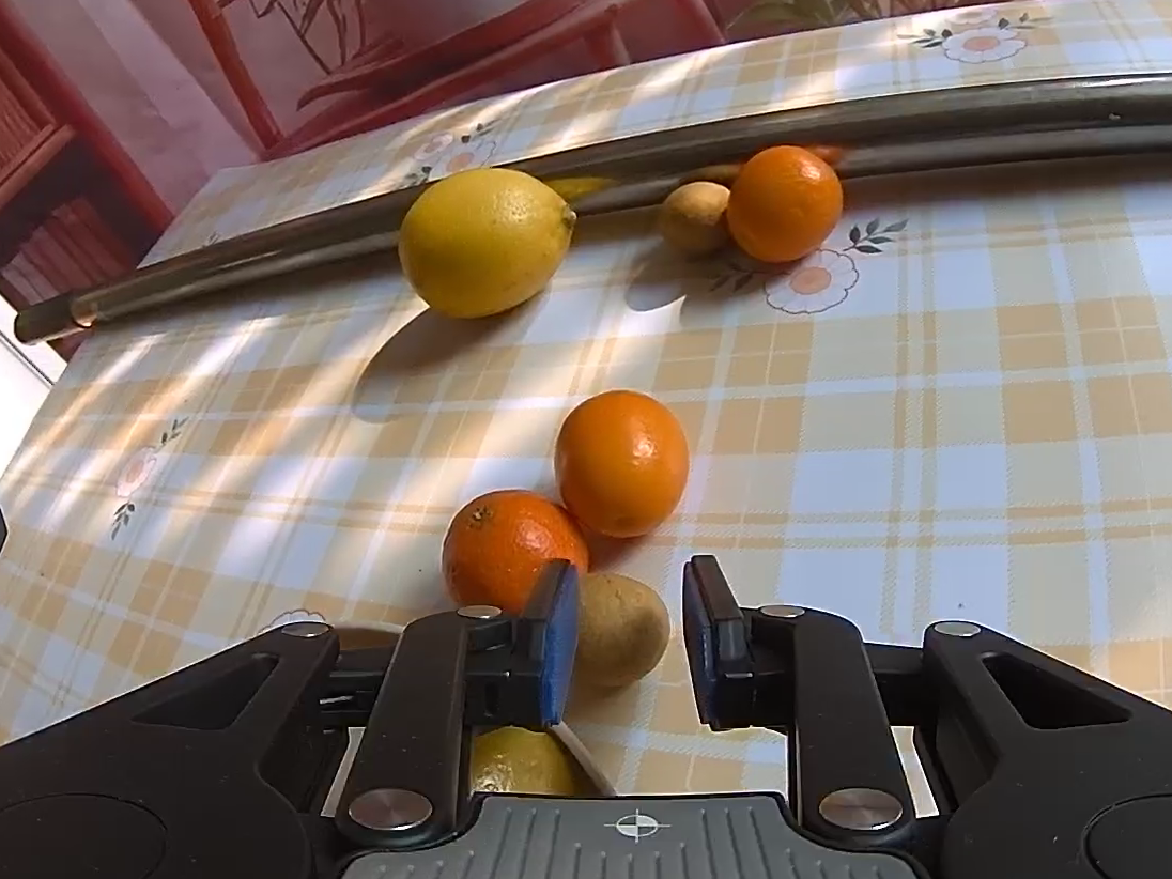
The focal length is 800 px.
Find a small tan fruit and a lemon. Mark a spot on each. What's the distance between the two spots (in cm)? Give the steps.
Small tan fruit: pixel (694, 216), depth ≈ 25.9 cm
Lemon: pixel (486, 241), depth ≈ 26.2 cm
Difference in the image plane ≈ 7.0 cm
Depth difference = 26.2 − 25.9 = 0.3 cm
Total distance = √(difference in the image plane² + depth difference²) = √(7.0² + 0.3²) = 7.0 cm
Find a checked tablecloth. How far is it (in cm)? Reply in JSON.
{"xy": [1093, 444], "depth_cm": 17.3}
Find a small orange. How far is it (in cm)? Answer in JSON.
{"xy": [785, 203], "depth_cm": 23.9}
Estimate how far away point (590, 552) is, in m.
0.21
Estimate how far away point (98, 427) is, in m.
0.38
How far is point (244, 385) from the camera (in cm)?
33.7
